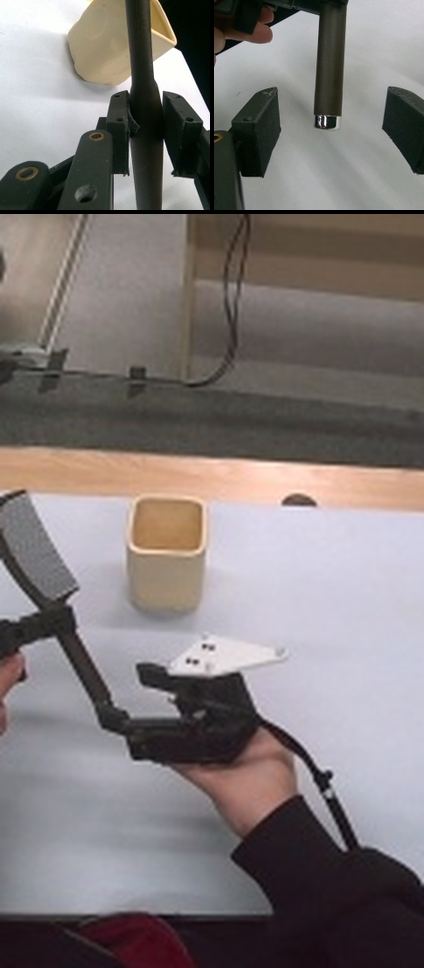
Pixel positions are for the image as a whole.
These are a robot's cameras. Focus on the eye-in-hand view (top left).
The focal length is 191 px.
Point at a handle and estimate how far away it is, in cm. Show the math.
Location: (144, 105)
Edges: (130, 105), (160, 104)
Apparent size = √((160 − 130)² + (105 − 104)²) = 30 px
True size ≈ 1.5 cm
Distance = focal length × true size / apparent size = 191 × 1.5 / 30 = 9.6 cm
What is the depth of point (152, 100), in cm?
9.4
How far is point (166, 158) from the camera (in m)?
0.305
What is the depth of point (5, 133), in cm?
15.5
